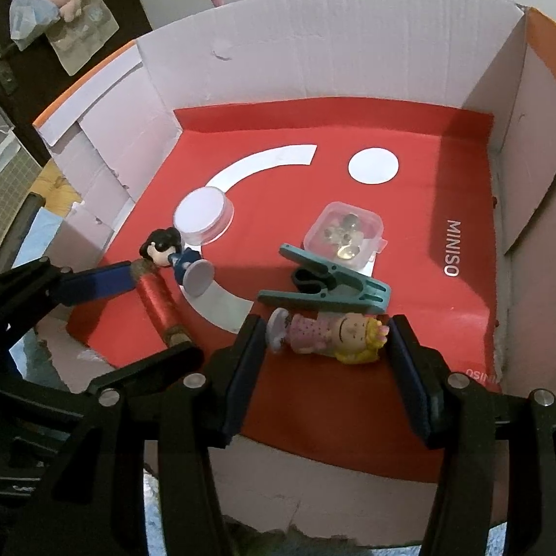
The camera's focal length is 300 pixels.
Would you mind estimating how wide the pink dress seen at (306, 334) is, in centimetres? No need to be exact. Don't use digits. Two centimetres.
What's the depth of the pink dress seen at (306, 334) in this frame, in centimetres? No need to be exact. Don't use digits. Twelve centimetres.
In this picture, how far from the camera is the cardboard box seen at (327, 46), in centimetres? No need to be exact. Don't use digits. Sixteen centimetres.
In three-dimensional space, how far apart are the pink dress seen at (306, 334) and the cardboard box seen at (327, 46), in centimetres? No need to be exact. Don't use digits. Seventeen centimetres.
